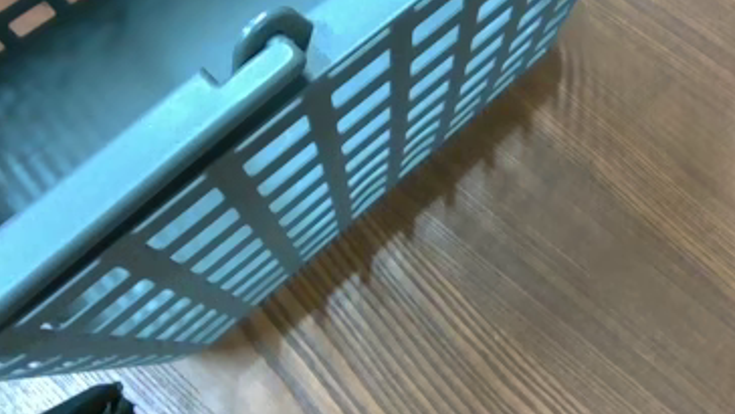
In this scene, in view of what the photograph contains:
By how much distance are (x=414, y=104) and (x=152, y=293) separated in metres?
0.130

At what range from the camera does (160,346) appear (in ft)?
1.019

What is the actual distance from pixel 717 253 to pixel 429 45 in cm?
27.9

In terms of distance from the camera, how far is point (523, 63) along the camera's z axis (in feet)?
1.289

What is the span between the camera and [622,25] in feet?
1.538

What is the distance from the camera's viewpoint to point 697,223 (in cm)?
41.4

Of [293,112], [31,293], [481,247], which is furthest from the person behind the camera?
[481,247]

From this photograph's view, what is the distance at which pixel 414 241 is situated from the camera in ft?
1.401

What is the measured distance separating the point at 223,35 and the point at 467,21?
0.247 meters

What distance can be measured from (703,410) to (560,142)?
0.640 feet

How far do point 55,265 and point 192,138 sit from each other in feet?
0.121

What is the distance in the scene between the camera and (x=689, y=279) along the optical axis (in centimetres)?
40.3

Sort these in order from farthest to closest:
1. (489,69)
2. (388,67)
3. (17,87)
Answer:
(17,87)
(489,69)
(388,67)

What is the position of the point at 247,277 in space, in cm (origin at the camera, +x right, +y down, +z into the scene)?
(-5.4, 3.3, 31.7)

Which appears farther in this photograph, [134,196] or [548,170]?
[548,170]

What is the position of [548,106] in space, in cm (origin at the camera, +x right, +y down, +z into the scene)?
(12.9, -7.2, 45.1)

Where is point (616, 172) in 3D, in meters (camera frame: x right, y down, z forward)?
(0.171, -0.023, 0.431)

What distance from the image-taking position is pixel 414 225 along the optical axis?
431 mm

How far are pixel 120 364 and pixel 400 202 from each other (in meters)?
0.198

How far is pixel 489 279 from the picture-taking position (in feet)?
1.361

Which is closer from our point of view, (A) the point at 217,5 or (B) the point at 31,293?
(B) the point at 31,293

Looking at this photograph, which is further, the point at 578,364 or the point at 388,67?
the point at 578,364

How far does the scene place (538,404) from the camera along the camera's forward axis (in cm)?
38.7
